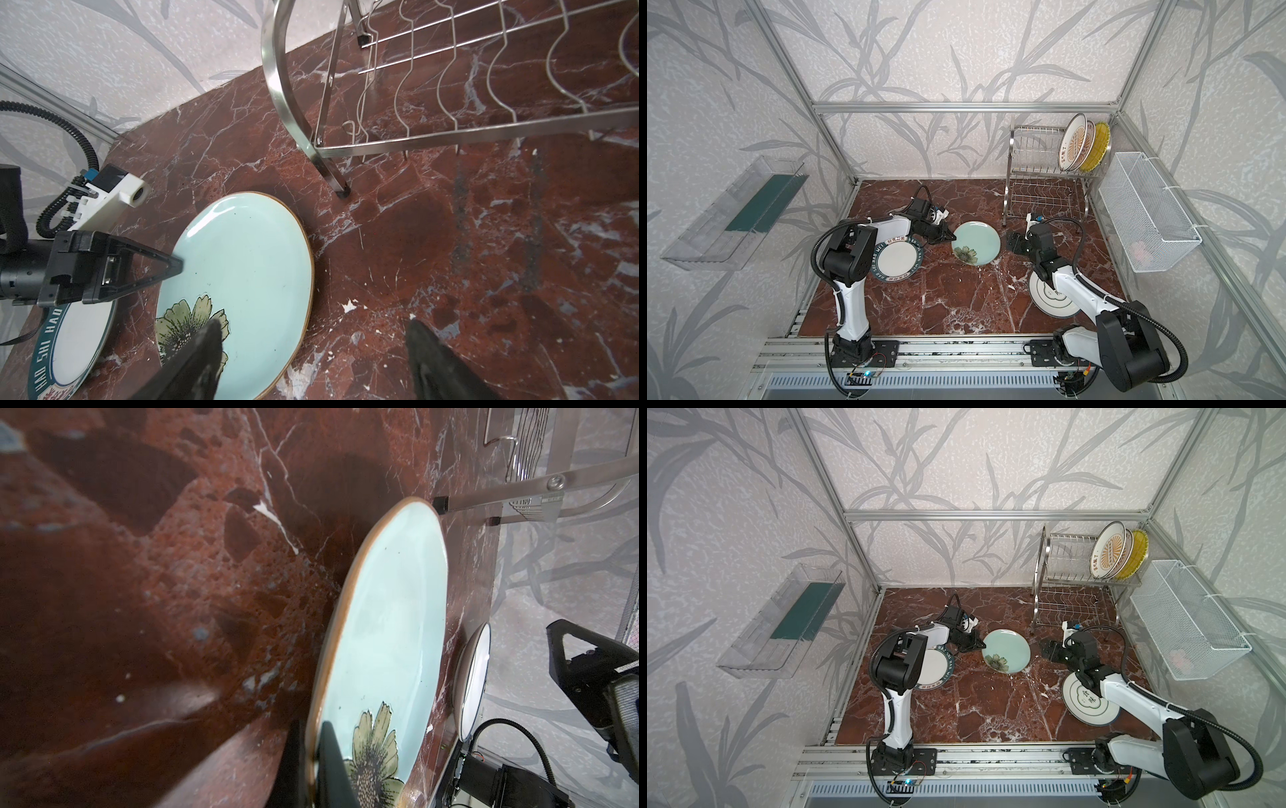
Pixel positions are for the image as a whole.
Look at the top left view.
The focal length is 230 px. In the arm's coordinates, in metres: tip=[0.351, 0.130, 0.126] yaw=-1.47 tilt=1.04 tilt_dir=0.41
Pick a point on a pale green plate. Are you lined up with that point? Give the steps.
Pale green plate: pixel (249, 259)
Where the gripper would land if lowered vertically: (372, 330)
Gap right in the image ≈ -0.130 m
Gap up in the image ≈ 0.068 m
Image right, in the arm's axes = (cos(yaw), sin(yaw)) = (cos(-1.47), sin(-1.47)) = (0.101, -0.995)
Image up, in the arm's axes = (-sin(yaw), cos(yaw)) = (0.995, 0.101)
Move = gap right · image right + gap up · image up = -0.130 · (0.101, -0.995) + 0.068 · (0.995, 0.101) = (0.055, 0.136) m
New position = tip + move = (0.351, 0.130) + (0.055, 0.136) = (0.406, 0.266) m
Distance to move = √(0.055² + 0.136²) = 0.147 m
Lined up (within 0.02 m)? 0.147 ≥ 0.02, so no
